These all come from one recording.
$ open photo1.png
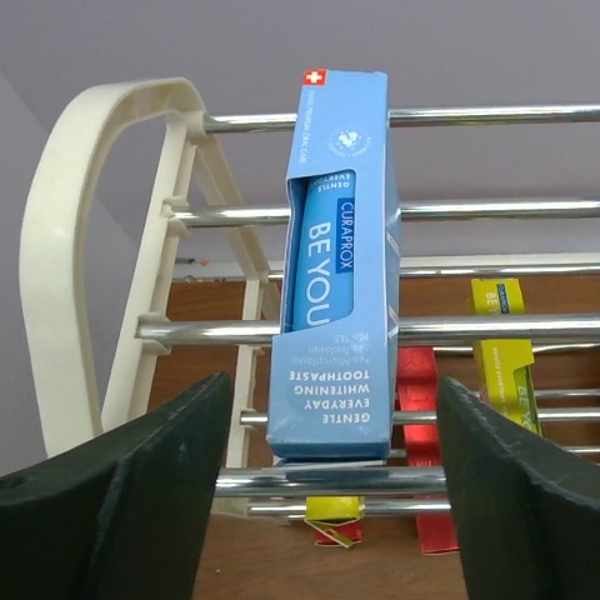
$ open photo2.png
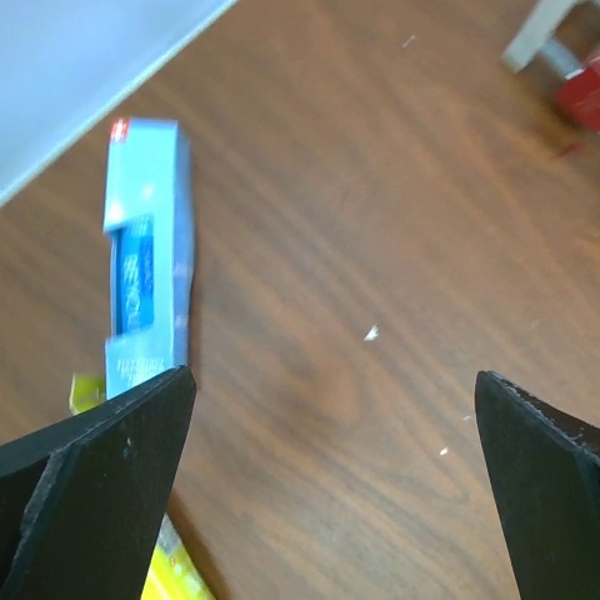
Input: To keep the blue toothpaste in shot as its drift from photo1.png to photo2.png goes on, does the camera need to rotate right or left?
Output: left
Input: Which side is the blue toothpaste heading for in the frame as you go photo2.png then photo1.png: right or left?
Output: right
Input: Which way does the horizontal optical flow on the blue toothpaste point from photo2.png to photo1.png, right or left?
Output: right
